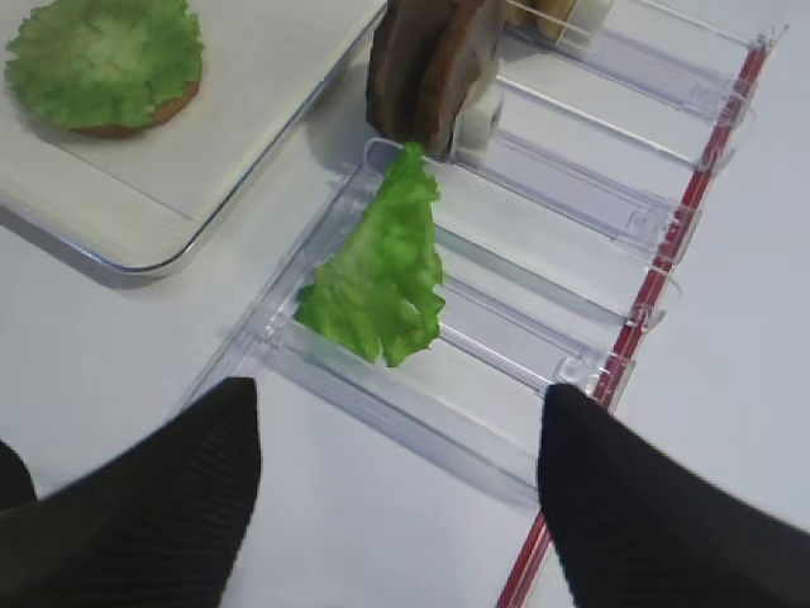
| remaining stroke from the jaw tips to the lettuce at (372, 303) | 0.156 meters |
| TCP approach distance the red strip at (535, 547) | 0.116 meters |
| pre-approach TCP alignment for the red strip at (535, 547) | 0.060 meters right, 0.149 meters down |
